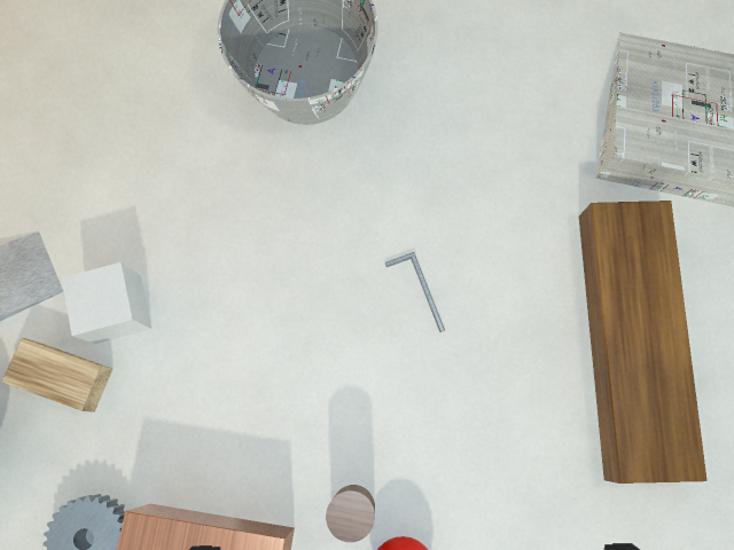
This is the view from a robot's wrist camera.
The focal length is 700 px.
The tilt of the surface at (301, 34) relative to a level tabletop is 0 deg.
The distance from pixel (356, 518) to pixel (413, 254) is 17.7 centimetres.
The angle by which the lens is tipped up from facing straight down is 13 deg.
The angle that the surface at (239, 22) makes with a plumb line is 12 deg.
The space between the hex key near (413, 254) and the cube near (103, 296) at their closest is 16.4 centimetres.
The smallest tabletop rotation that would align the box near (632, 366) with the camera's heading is 2 deg.
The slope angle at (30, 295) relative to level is 11 deg.
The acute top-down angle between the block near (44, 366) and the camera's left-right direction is 19 deg.
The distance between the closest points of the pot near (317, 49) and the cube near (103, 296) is 13.7 centimetres.
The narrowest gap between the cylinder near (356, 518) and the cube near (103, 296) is 16.5 centimetres.
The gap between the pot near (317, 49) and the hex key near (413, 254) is 10.9 centimetres.
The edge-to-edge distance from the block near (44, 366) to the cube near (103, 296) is 1.2 centimetres.
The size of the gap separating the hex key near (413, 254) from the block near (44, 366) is 19.5 centimetres.
